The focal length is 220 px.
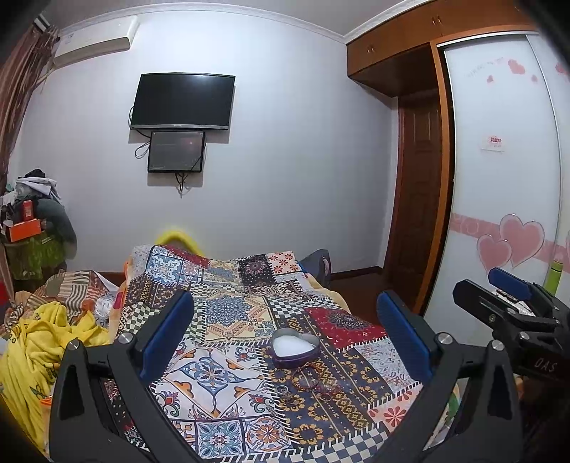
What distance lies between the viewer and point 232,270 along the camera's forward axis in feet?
3.169

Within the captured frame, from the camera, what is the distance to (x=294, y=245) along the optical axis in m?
1.870

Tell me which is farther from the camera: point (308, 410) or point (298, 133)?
point (298, 133)

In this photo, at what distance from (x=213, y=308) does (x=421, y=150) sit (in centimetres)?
214.9

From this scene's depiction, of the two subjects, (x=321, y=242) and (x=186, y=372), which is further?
(x=321, y=242)

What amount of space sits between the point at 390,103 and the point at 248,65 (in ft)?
5.213

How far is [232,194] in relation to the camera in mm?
1573

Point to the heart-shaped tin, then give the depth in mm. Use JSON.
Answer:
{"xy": [295, 347], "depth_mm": 397}

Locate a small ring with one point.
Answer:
(284, 390)

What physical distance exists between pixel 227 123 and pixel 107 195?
3.393 feet

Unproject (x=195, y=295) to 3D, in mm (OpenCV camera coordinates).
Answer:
(-279, 203, 616)

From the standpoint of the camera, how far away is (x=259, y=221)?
170.1cm

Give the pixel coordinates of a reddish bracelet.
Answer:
(305, 378)

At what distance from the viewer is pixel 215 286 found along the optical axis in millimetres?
728

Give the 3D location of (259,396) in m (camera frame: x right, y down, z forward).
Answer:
(-0.041, 0.261, 0.270)

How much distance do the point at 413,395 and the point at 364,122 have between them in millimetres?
2189

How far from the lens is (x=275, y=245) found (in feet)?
5.908

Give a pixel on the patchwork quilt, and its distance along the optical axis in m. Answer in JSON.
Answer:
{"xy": [228, 321], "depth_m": 0.487}

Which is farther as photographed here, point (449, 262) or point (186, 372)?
point (449, 262)

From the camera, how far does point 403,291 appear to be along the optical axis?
6.329 feet

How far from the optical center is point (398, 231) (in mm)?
2063
